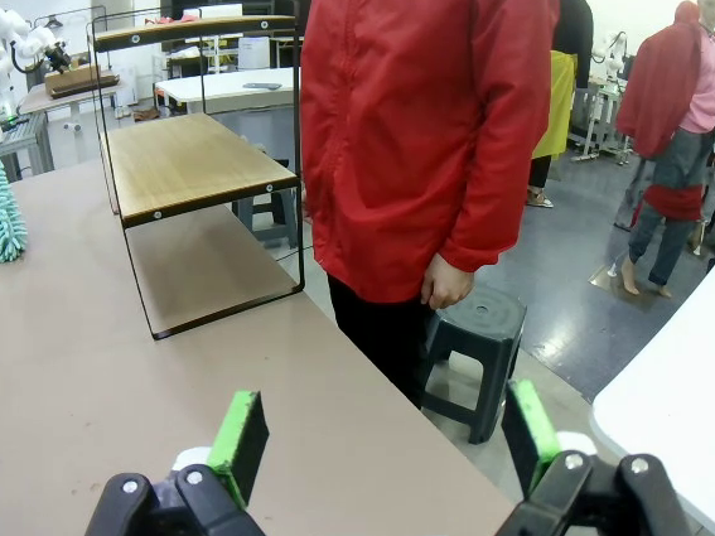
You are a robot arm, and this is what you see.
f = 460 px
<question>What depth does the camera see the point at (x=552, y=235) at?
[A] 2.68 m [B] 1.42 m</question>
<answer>A</answer>
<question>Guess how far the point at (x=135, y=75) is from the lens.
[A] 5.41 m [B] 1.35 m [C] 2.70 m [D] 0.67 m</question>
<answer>A</answer>
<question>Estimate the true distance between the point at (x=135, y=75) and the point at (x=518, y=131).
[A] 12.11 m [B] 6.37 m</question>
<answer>B</answer>
